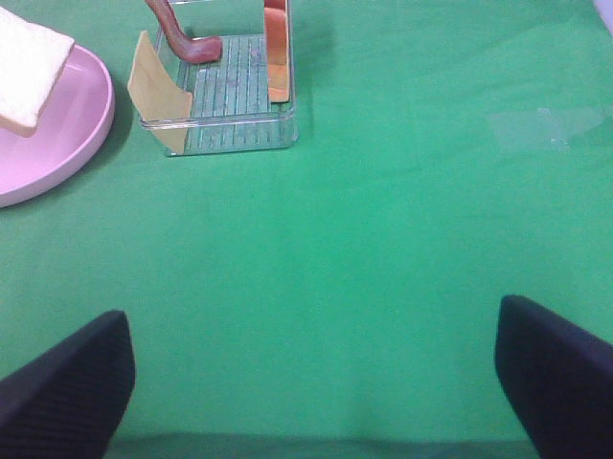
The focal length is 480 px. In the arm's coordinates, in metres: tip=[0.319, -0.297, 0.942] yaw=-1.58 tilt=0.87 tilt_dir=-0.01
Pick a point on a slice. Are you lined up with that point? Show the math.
Slice: pixel (34, 52)
Going straight down, the gripper lands at: (299, 422)
Gap right in the picture ≈ -0.227 m
Gap up in the picture ≈ 0.291 m
Picture right, in the arm's axes = (cos(yaw), sin(yaw)) = (cos(-1.58), sin(-1.58)) = (-0.009, -1.000)
Picture up, in the arm's axes = (-sin(yaw), cos(yaw)) = (1.000, -0.009)
Move = gap right × picture right + gap up × picture up = -0.227 × (-0.009, -1.000) + 0.291 × (1.000, -0.009) = (0.293, 0.224) m
New position = tip + move = (0.319, -0.297) + (0.293, 0.224) = (0.612, -0.073) m
Distance to move = √(0.293² + 0.224²) = 0.369 m
Lined up (within 0.02 m)? 0.369 ≥ 0.02, so no
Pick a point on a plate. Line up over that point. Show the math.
Plate: pixel (75, 120)
Going straight down, the gripper lands at: (299, 422)
Gap right in the picture ≈ -0.216 m
Gap up in the picture ≈ 0.274 m
Picture right, in the arm's axes = (cos(yaw), sin(yaw)) = (cos(-1.58), sin(-1.58)) = (-0.009, -1.000)
Picture up, in the arm's axes = (-sin(yaw), cos(yaw)) = (1.000, -0.009)
Move = gap right × picture right + gap up × picture up = -0.216 × (-0.009, -1.000) + 0.274 × (1.000, -0.009) = (0.276, 0.214) m
New position = tip + move = (0.319, -0.297) + (0.276, 0.214) = (0.595, -0.083) m
Distance to move = √(0.276² + 0.214²) = 0.349 m
Lined up to begin with (within 0.02 m)? 0.349 ≥ 0.02, so no
